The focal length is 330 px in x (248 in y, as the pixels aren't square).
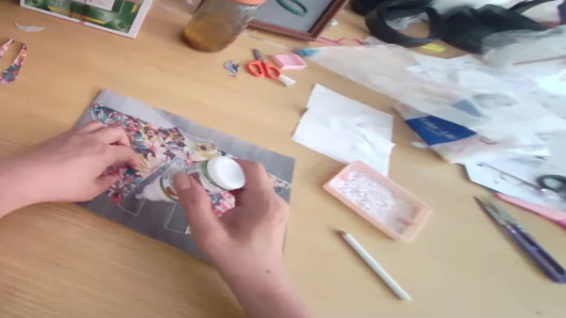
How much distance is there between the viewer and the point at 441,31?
0.93 metres

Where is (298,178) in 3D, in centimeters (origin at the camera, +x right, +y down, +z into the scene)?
(1.6, 3.0, 47.5)

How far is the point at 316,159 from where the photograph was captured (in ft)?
1.68

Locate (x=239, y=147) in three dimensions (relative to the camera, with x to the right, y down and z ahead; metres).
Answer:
(-0.043, -0.016, 0.451)

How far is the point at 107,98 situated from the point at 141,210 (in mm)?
182

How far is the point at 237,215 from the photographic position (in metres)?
0.28

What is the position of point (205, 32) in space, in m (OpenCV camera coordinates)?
(-0.090, -0.247, 0.507)

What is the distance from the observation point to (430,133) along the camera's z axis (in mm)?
661

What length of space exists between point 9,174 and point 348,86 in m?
0.56

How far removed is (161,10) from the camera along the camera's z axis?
0.54 meters

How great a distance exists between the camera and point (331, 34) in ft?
2.50

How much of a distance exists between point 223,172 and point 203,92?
0.816ft

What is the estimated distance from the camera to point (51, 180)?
8.49 inches

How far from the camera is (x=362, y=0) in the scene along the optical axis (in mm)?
873

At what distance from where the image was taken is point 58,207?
0.27m
